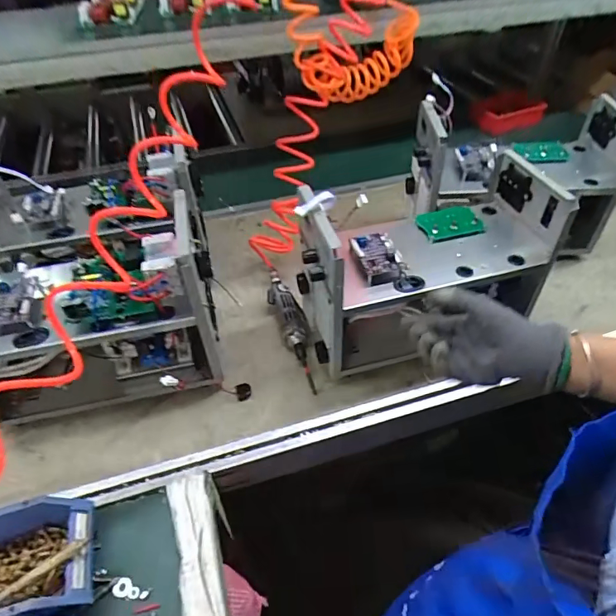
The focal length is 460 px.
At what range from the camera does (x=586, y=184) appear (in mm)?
873

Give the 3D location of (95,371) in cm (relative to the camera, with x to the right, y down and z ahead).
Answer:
(-33.8, 10.1, 73.3)

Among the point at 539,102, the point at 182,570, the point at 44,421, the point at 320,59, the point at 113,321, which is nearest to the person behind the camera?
the point at 182,570

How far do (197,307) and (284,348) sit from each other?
212 mm

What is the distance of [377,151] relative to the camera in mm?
1353

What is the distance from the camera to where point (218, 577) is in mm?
551

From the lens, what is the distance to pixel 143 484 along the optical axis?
664 millimetres

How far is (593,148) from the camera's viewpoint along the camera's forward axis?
964mm

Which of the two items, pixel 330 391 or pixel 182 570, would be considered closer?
pixel 182 570

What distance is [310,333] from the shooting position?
0.854 m

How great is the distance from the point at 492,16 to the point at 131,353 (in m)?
1.127

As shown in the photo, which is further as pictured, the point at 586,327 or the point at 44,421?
the point at 586,327

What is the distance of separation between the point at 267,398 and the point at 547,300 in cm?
56.6

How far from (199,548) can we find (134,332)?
29.8 centimetres

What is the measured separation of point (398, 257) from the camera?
68.3 centimetres

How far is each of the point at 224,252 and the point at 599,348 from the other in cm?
79.8

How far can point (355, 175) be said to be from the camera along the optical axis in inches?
48.68

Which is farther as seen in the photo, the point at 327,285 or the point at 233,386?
the point at 233,386

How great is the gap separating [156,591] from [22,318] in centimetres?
39.9

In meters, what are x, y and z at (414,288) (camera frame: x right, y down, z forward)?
(0.156, -0.029, 0.676)

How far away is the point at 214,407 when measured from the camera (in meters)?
0.748

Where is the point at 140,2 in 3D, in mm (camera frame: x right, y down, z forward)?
(-402, -734, 1106)

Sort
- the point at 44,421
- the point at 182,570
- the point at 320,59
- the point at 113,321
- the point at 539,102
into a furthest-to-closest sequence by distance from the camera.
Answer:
1. the point at 539,102
2. the point at 320,59
3. the point at 44,421
4. the point at 113,321
5. the point at 182,570
